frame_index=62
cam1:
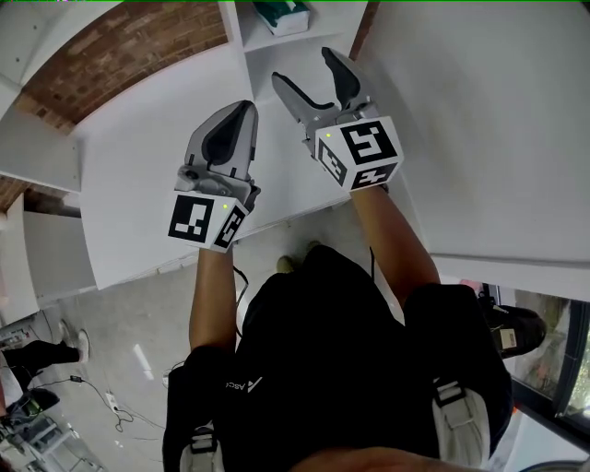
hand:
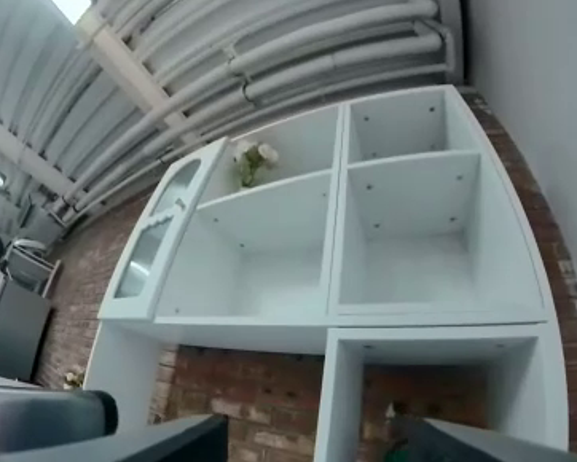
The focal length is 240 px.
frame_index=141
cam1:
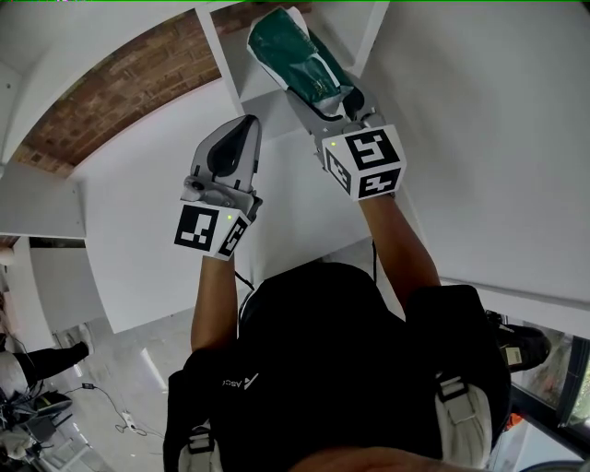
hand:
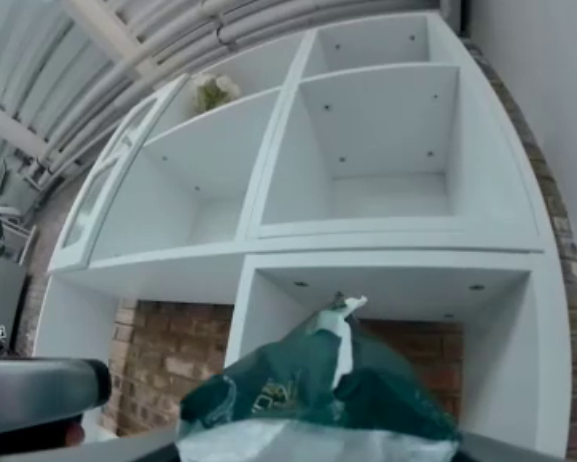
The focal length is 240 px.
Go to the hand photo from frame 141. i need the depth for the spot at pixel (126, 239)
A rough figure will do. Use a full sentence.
The z-distance from the camera to the spot at pixel (126, 239) is 541 mm.

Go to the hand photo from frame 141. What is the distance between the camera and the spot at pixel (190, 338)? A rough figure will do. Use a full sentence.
The camera is separated from the spot at pixel (190, 338) by 637 mm.

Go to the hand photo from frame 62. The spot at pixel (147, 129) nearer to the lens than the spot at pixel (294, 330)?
No.

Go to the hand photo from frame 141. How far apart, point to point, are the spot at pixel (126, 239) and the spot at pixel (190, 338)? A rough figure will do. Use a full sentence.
distance from the spot at pixel (126, 239) to the spot at pixel (190, 338) is roughly 326 mm

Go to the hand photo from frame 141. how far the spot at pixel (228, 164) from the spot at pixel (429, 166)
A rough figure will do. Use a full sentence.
The spot at pixel (429, 166) lies at a distance from the spot at pixel (228, 164) of about 486 mm.

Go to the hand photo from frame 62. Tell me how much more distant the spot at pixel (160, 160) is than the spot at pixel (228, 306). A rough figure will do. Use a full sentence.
The distance from the camera to the spot at pixel (160, 160) exceeds that to the spot at pixel (228, 306) by 1153 mm.

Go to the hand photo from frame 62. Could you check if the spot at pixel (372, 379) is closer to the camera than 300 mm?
No.

